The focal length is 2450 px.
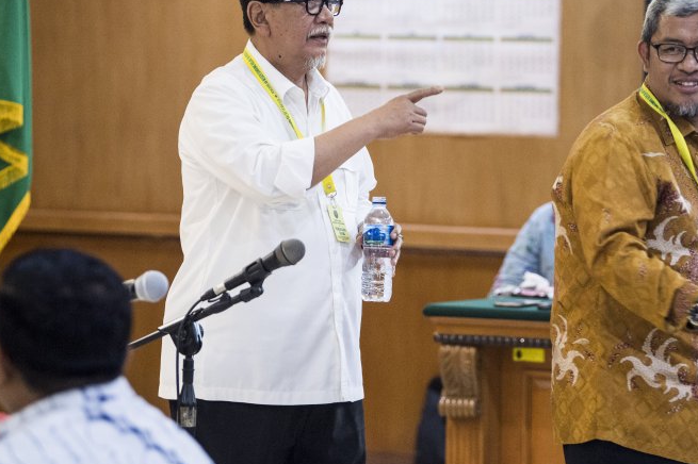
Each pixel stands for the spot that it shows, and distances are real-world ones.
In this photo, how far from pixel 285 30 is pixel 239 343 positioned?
30.1 inches

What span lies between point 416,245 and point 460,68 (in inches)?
33.1

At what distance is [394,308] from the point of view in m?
11.3

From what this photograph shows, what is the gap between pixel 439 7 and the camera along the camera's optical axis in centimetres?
1126

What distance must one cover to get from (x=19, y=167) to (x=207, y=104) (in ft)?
16.8

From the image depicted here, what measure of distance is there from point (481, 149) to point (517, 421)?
329 centimetres

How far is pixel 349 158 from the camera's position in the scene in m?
5.26

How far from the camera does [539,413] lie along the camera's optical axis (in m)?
8.04

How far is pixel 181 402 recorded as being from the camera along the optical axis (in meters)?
4.38

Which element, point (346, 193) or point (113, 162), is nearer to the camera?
point (346, 193)

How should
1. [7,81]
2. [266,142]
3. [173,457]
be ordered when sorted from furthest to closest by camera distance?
[7,81]
[266,142]
[173,457]

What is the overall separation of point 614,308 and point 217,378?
1036 millimetres

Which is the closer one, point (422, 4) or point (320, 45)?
point (320, 45)

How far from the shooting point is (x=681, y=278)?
4365mm

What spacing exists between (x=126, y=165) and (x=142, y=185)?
13 centimetres

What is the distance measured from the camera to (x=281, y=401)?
5278mm

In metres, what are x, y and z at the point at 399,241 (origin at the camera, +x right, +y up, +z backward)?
(0.12, -0.02, -5.71)

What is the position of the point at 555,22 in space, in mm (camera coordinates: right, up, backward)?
(932, 944, -11031)

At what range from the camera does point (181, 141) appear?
18.2 ft

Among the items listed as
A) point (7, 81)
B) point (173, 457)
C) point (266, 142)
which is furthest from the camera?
point (7, 81)

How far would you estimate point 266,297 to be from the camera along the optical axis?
532 cm

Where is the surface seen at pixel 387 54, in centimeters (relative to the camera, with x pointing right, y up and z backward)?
(18, 82, -1136)

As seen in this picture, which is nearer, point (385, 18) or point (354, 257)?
point (354, 257)
